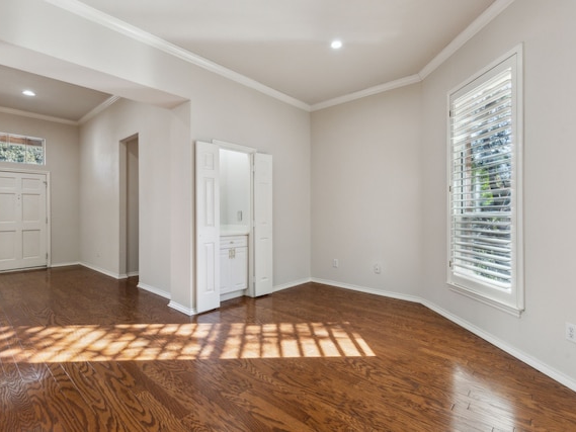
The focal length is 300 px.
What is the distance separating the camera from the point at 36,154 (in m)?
6.32

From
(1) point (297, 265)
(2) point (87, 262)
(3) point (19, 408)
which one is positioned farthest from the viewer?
(2) point (87, 262)

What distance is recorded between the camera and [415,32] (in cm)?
318

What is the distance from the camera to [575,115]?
2128 mm

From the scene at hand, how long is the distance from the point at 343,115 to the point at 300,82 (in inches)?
37.0

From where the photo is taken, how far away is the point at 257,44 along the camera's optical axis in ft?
11.1

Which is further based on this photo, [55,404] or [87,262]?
[87,262]

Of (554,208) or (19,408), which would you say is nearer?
(19,408)

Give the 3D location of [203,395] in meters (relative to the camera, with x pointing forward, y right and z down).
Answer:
(2.02, -0.56, 1.20)

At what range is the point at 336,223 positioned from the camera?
5.03 m

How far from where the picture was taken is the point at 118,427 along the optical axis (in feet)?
5.57

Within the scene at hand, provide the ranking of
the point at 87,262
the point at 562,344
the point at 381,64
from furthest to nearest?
the point at 87,262 > the point at 381,64 > the point at 562,344

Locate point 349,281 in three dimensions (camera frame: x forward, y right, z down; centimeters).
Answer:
(489, 98, 105)

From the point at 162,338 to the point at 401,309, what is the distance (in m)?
2.82

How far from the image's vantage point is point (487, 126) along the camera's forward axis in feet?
9.47

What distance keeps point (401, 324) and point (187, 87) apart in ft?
12.0

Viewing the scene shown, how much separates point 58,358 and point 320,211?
3916mm

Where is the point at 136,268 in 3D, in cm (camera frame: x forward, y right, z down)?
(579, -294, 102)

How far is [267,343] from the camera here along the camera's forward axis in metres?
2.85

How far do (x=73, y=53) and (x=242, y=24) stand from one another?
1566 mm

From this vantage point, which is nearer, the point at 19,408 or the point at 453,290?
the point at 19,408

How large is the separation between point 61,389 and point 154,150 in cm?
348

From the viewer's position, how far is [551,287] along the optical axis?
7.57 ft
